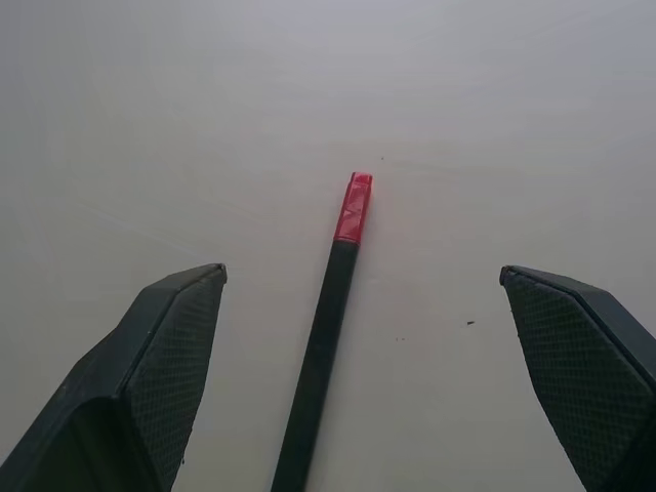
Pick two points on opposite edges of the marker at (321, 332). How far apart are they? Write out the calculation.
Real size ≈ 1.0 cm
Edge pixels: (311, 330), (339, 337)
Size in pixels = √((339 − 311)² + (337 − 330)²) = 29 px
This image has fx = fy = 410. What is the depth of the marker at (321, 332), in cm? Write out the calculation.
Depth = focal length × real size / size in pixels = 410 × 1.0 / 29 = 14.1 cm
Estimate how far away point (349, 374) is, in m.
0.145
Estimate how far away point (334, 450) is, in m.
0.137
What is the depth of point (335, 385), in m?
0.144
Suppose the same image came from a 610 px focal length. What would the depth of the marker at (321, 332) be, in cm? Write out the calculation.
Depth = focal length × real size / size in pixels = 610 × 1.0 / 29 = 21.0 cm
